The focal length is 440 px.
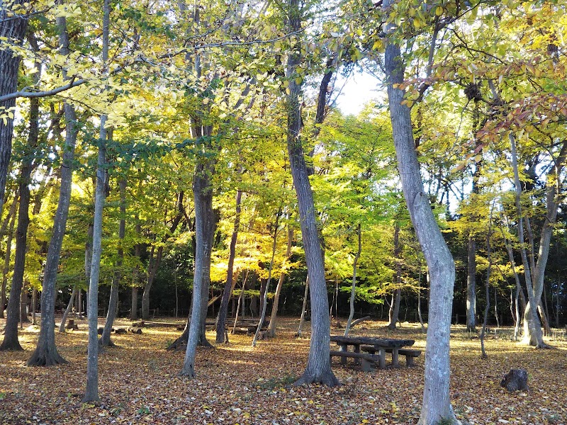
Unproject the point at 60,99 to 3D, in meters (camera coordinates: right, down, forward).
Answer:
(-2.26, -1.15, 4.43)

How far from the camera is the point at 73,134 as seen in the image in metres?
9.48

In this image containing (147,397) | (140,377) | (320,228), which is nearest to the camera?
(147,397)

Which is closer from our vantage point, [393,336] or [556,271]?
[393,336]

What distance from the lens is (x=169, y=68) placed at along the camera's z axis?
393cm

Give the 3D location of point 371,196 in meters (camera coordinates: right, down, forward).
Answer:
(2.36, -0.43, 11.78)

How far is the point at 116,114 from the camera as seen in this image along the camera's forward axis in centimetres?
402

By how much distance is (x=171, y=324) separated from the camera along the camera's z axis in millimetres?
22203

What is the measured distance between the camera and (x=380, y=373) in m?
9.41

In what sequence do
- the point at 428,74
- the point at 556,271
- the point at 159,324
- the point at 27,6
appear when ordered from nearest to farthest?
the point at 27,6, the point at 428,74, the point at 159,324, the point at 556,271

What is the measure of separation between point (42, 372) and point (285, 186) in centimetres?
839

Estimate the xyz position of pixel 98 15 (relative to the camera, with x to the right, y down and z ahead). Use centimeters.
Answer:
(-259, -275, 609)

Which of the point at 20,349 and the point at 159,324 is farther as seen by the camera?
the point at 159,324

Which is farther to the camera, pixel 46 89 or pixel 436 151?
pixel 436 151

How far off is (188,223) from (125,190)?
22.9 ft

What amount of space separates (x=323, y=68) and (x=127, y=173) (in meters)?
6.31

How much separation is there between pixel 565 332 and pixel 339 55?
20.6 m

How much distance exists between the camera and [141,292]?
32438 millimetres

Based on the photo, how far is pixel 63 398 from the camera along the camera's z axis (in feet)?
21.3

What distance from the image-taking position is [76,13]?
3.40 metres

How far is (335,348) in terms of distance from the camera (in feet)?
46.4

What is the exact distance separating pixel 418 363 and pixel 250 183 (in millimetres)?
6230

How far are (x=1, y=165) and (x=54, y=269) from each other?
5.75m
